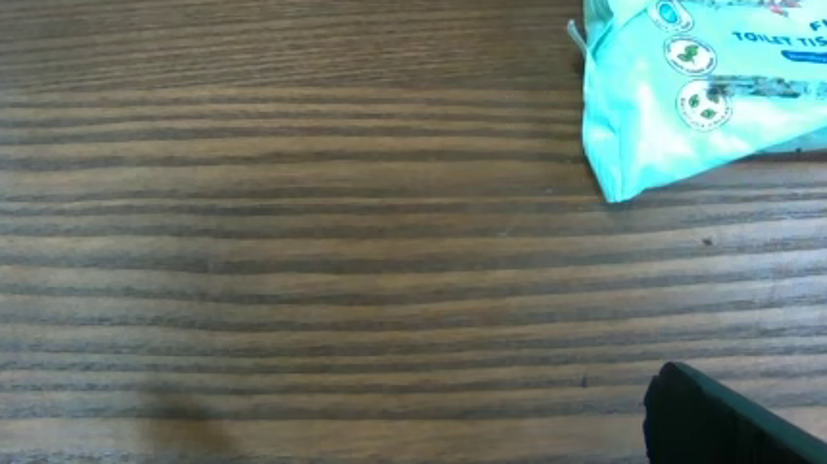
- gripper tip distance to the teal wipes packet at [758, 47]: 16.2 cm.
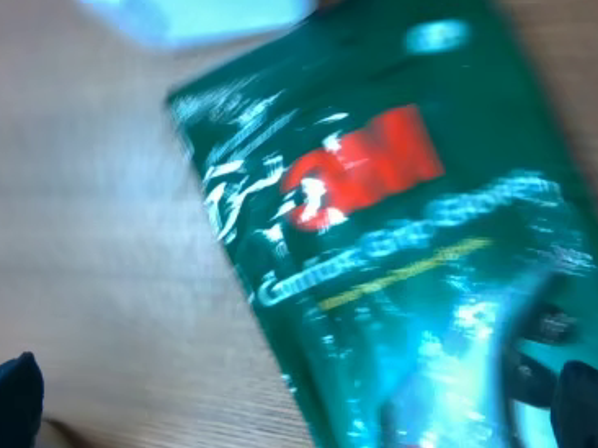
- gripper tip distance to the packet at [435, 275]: 10.6 cm.
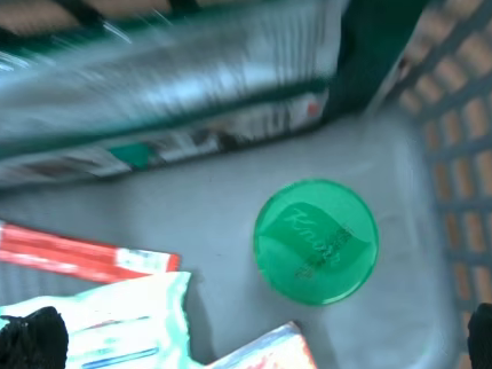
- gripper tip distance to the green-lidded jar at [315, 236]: 9.6 cm.
